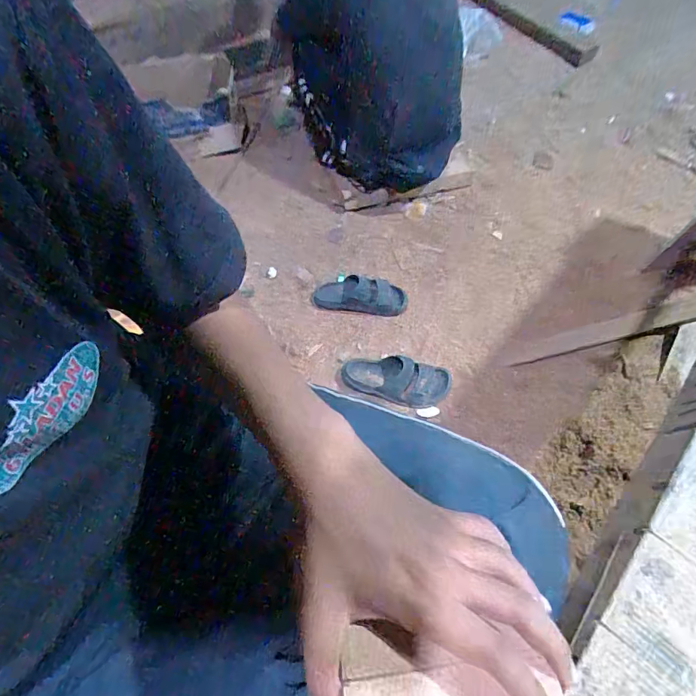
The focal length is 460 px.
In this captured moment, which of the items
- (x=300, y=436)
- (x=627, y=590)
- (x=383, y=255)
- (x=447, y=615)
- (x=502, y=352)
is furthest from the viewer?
(x=383, y=255)

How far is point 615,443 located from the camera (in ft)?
2.984

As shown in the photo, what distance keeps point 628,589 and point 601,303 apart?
0.960 metres

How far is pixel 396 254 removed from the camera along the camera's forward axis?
1.400 metres

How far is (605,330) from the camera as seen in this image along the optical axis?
1084mm

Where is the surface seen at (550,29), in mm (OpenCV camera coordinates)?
(597, -942, 1346)

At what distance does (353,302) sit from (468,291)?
337mm

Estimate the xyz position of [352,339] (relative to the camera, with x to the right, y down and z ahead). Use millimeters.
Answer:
(12, -24, 1271)

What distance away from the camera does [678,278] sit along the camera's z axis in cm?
102.7

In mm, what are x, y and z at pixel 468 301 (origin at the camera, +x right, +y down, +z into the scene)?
(344, -133, 1306)

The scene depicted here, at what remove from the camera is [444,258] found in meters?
1.375

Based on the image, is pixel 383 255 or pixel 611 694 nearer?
pixel 611 694

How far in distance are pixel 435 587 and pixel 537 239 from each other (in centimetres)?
137.4

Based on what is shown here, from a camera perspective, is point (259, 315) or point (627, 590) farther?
point (259, 315)

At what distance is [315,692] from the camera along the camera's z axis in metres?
0.243

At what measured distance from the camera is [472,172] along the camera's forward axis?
59.83 inches

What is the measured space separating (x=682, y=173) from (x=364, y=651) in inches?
77.82

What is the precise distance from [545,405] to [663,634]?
0.763m

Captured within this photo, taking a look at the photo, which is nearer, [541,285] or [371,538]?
[371,538]

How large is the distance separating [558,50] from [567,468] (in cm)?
129.3

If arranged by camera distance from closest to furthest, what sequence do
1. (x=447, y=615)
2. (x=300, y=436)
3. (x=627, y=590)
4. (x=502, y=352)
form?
(x=447, y=615) < (x=300, y=436) < (x=627, y=590) < (x=502, y=352)

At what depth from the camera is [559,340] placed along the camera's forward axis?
114.7 centimetres

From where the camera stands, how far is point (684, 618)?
32.5 centimetres
